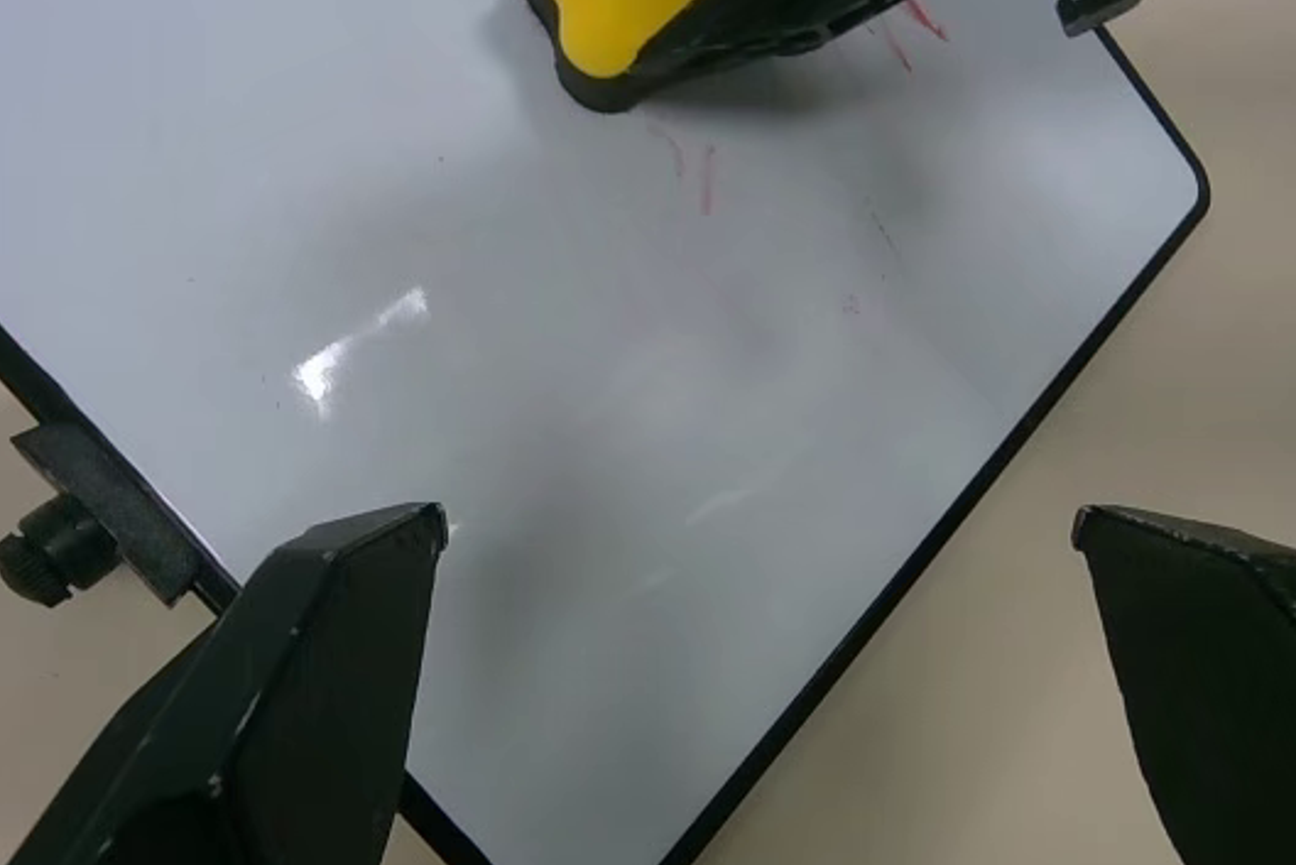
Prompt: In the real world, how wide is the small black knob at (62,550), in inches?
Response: My estimate is 0.6 in.

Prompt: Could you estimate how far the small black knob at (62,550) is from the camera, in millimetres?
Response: Approximately 130 mm.

